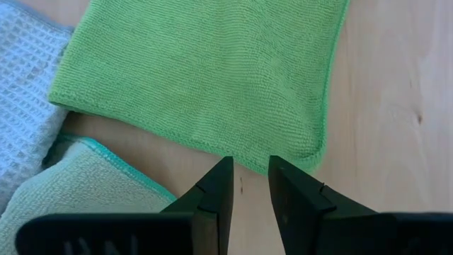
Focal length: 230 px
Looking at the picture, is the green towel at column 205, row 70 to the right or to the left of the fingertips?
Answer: left
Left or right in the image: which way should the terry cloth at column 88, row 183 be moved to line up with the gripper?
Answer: right
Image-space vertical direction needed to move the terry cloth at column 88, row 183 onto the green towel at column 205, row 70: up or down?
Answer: up
